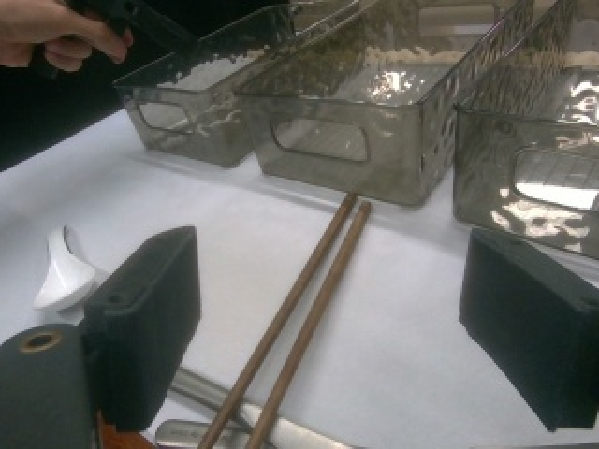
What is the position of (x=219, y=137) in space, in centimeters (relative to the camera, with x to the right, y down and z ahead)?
(-7.1, -7.8, 36.3)

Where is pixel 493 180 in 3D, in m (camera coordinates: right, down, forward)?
(0.106, -0.024, 0.224)

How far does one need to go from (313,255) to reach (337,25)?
27.0cm

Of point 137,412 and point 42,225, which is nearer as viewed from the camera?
point 137,412

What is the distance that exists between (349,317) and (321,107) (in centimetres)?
13.7

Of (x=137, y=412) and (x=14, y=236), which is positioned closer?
(x=137, y=412)

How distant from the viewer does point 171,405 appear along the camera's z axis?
0.203 meters

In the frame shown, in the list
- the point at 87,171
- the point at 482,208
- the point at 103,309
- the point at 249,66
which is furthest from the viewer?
the point at 87,171

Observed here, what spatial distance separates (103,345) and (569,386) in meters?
0.079

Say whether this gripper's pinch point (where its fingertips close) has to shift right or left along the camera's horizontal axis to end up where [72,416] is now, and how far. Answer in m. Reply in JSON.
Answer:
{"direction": "left", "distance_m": 0.034}

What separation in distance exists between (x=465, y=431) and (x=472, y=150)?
0.456ft

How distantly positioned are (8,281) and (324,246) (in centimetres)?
25.5

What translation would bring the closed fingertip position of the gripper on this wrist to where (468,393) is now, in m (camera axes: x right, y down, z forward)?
(0.067, 0.068, 0.066)

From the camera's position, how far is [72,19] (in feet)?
1.129

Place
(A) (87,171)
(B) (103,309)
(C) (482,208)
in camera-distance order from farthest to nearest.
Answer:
(A) (87,171), (C) (482,208), (B) (103,309)

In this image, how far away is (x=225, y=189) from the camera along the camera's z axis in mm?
356

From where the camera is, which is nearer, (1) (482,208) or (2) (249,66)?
(1) (482,208)

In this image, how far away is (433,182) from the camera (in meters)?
0.285

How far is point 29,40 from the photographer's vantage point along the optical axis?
0.343 metres

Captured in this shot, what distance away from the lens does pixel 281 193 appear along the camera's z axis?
33.2 cm

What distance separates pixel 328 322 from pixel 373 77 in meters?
0.338

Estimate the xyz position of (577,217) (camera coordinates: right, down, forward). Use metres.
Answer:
(0.140, -0.003, 0.206)

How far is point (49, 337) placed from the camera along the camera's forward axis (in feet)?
0.206

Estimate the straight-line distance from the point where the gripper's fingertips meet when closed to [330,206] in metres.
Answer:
0.194

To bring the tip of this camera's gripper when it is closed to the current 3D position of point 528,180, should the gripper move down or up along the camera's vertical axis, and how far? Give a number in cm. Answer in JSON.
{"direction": "up", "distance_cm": 3.0}

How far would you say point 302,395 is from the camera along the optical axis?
0.638 ft

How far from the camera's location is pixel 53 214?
38.7 centimetres
